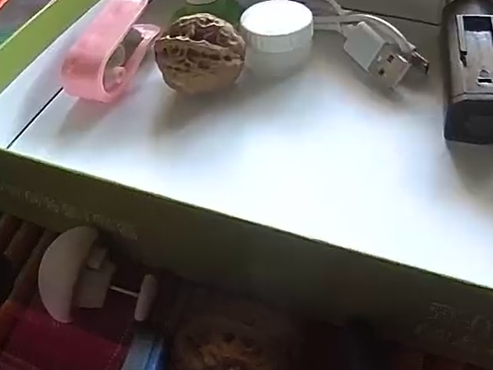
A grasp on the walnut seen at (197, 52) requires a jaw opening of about 3.1 cm.
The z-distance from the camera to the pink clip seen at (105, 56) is 17.9 cm.
